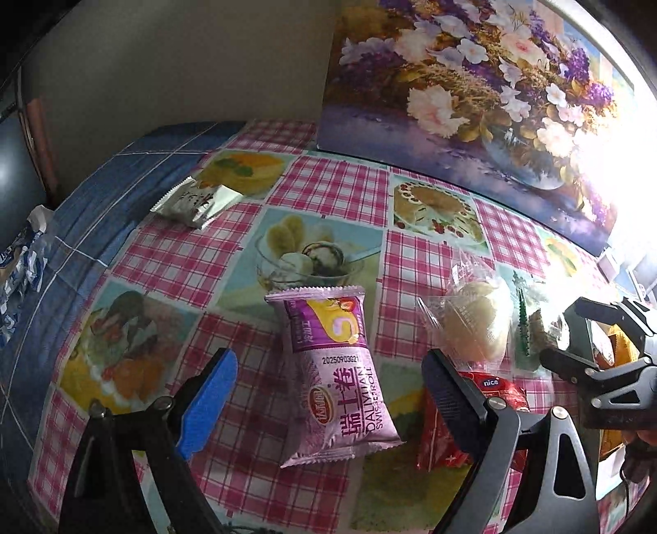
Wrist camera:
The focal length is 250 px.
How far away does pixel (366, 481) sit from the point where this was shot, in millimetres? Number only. 112
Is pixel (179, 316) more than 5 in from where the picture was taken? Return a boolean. true
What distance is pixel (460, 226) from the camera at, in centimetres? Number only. 25.1
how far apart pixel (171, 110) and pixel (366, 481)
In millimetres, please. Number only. 691
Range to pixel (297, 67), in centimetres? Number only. 31.8
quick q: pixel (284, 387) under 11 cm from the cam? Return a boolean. false
